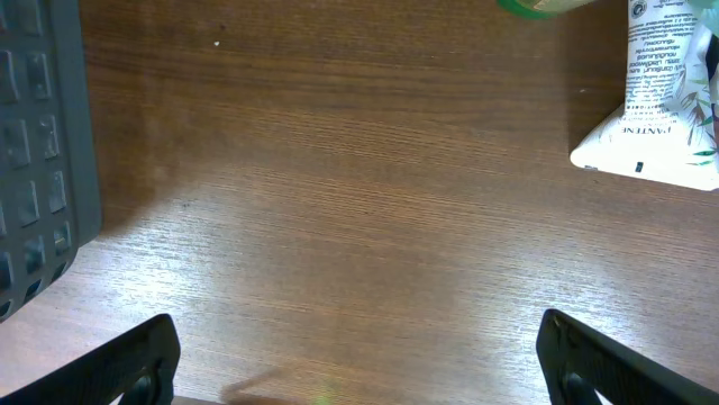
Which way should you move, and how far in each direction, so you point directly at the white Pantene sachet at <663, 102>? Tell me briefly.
6.3 inches right and 1.4 inches up in the tool frame.
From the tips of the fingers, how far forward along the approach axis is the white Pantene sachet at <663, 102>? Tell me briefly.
Roughly 4.9 inches.
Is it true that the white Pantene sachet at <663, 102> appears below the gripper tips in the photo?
No.
